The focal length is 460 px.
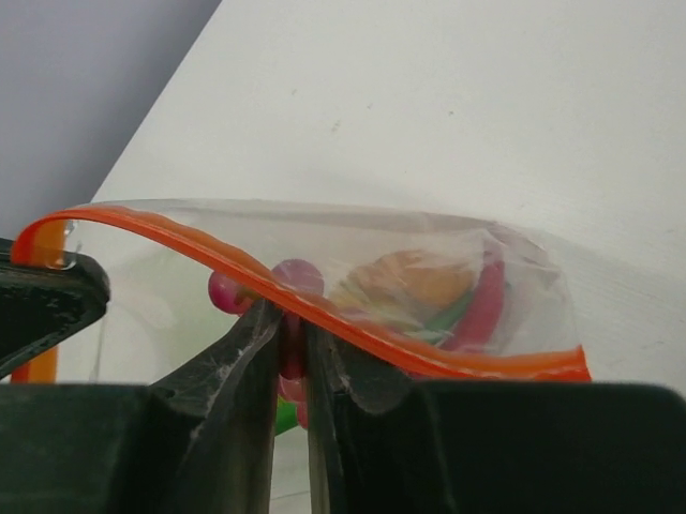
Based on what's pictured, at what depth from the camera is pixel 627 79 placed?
35.2cm

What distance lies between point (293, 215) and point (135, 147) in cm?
26.6

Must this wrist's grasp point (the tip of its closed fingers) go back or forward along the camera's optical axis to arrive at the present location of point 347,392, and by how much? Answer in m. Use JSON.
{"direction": "back", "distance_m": 0.073}

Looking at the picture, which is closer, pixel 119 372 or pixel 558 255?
pixel 558 255

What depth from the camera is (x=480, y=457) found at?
3.1cm

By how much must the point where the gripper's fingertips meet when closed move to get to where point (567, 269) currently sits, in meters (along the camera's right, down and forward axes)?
(0.165, -0.009, 0.173)

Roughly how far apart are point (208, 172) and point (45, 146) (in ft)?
0.704

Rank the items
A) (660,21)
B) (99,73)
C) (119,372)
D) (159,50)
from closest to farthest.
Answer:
(660,21), (119,372), (99,73), (159,50)

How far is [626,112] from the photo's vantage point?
344 mm

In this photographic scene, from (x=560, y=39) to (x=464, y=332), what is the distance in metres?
0.253

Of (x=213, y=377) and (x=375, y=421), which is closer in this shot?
(x=375, y=421)

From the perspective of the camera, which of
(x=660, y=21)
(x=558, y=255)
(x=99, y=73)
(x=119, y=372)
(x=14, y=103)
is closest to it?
(x=558, y=255)

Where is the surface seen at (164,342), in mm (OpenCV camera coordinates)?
(-164, 78, 411)

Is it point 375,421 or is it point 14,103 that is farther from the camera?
point 14,103

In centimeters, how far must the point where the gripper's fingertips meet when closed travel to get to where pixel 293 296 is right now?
2.1

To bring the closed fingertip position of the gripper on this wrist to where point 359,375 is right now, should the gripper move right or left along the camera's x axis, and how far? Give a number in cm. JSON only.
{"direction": "right", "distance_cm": 2.0}

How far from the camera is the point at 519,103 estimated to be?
377 mm

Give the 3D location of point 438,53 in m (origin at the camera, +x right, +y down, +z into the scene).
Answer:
(0.085, -0.184, 0.424)

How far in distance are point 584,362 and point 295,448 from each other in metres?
0.202

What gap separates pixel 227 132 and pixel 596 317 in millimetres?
379

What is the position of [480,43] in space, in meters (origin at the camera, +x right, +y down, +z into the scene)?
(0.118, -0.185, 0.410)

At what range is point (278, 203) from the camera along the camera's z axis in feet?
1.393

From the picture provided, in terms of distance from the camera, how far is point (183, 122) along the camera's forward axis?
0.522 meters

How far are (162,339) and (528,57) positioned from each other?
39.8cm

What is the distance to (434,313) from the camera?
0.323 m

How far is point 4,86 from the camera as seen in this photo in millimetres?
457

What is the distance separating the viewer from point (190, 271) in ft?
1.385
